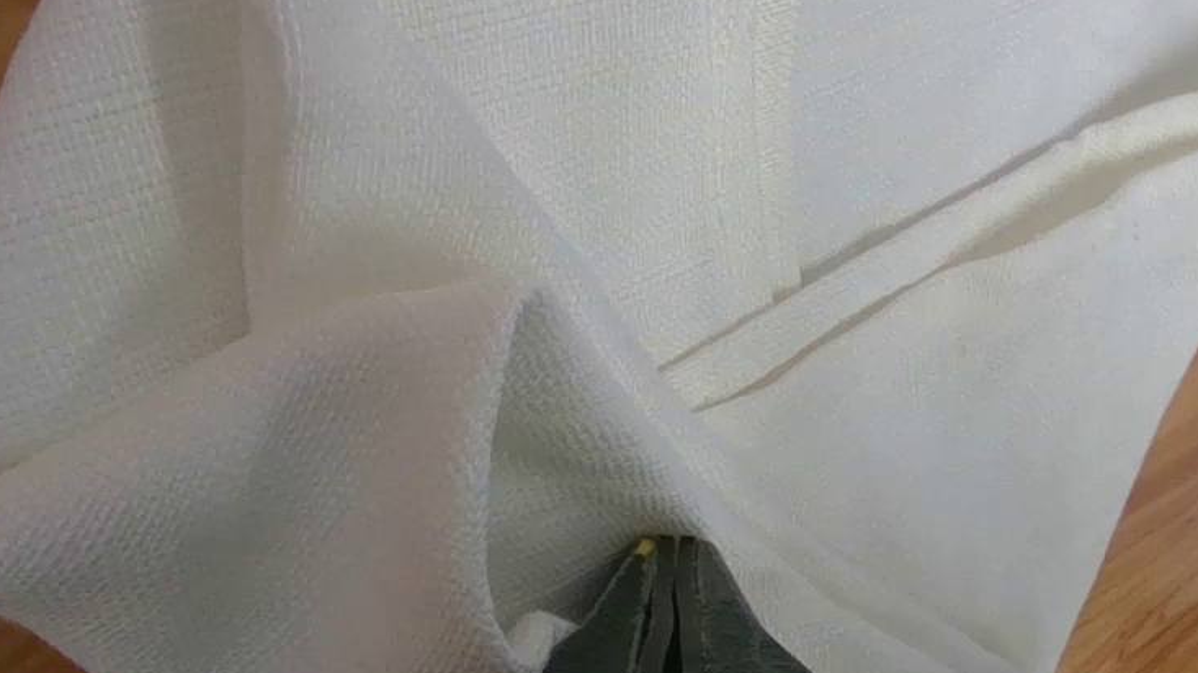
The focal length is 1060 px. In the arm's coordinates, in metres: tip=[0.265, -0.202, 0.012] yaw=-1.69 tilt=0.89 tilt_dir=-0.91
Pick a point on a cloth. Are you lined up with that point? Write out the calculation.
Cloth: at (590, 191)
Spot straight below the gripper: (630, 549)
Offset right in the image: about -0.009 m
Offset up in the image: about 0.052 m
Image right, in the arm's axes = (cos(yaw), sin(yaw)) = (cos(-1.69), sin(-1.69)) = (-0.119, -0.993)
Image up, in the arm's axes = (-sin(yaw), cos(yaw)) = (0.993, -0.119)
Move = offset right * image right + offset up * image up = -0.009 * (-0.119, -0.993) + 0.052 * (0.993, -0.119) = (0.053, 0.003) m
New position = tip + move = (0.265, -0.202) + (0.053, 0.003) = (0.318, -0.199) m
Distance to move = sqrt(0.053^2 + 0.003^2) = 0.053 m
Lined up (within 0.02 m)? 0.053 >= 0.02, so no
